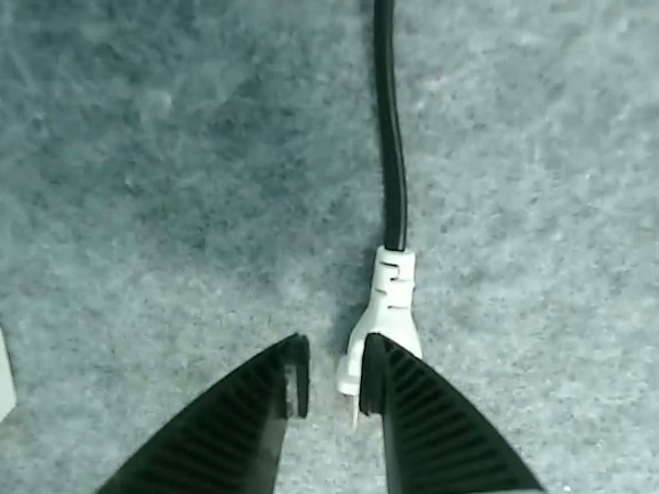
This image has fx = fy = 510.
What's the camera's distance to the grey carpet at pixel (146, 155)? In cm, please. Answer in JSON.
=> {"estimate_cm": 12.3}
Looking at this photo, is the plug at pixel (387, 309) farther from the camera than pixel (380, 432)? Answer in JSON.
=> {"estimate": false}
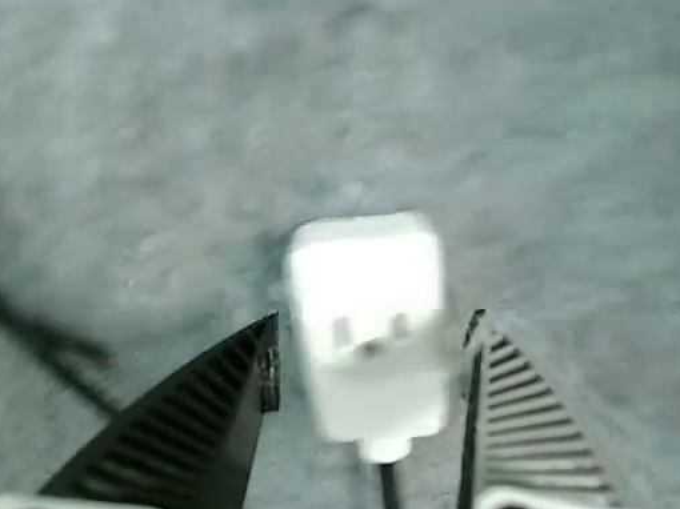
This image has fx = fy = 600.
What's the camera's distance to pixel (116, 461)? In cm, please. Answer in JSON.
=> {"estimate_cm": 8.5}
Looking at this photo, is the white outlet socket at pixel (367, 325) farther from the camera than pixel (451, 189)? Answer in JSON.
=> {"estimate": false}
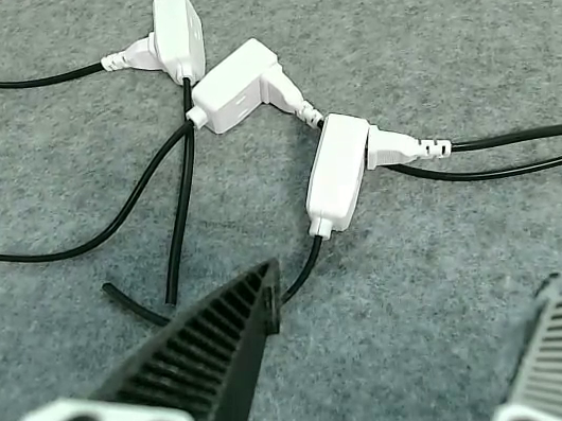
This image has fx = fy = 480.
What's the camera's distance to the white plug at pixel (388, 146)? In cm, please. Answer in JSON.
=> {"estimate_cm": 21.2}
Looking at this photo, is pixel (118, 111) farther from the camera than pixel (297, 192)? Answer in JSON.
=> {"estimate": true}
